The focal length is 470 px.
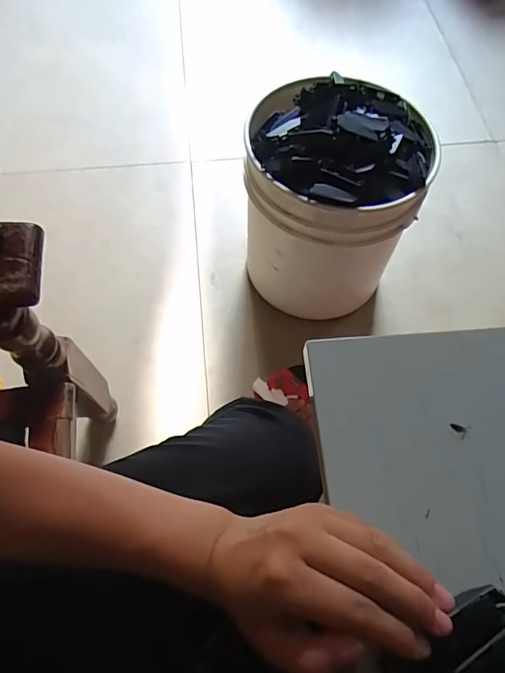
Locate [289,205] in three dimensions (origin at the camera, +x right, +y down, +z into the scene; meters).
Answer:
(0.056, -0.198, 0.707)

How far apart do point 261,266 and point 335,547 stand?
723 millimetres

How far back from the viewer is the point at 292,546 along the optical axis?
23.6 cm

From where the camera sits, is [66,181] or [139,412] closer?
[139,412]

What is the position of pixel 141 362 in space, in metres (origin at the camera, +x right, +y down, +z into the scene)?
(-0.226, 0.052, 0.953)

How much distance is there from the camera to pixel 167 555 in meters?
0.282

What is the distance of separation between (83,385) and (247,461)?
34.4cm

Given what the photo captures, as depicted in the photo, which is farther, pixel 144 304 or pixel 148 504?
pixel 144 304

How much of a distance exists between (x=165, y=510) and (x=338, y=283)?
2.335 feet

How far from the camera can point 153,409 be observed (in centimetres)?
88.2

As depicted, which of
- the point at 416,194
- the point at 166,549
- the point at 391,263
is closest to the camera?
the point at 166,549

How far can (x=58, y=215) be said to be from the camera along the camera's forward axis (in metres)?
1.102

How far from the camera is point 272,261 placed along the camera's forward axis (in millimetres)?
854

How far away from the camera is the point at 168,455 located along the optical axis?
410 mm

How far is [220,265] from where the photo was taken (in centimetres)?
104.5

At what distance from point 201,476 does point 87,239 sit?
2.794ft

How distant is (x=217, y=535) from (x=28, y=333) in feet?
1.111

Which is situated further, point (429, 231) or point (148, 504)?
point (429, 231)

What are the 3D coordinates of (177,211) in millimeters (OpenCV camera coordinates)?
(-182, -303, 1135)

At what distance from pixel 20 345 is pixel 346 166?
1.593 feet

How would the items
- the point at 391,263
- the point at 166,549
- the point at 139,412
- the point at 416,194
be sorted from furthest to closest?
the point at 391,263, the point at 139,412, the point at 416,194, the point at 166,549

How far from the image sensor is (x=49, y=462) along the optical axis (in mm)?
309

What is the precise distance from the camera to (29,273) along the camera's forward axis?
408 millimetres
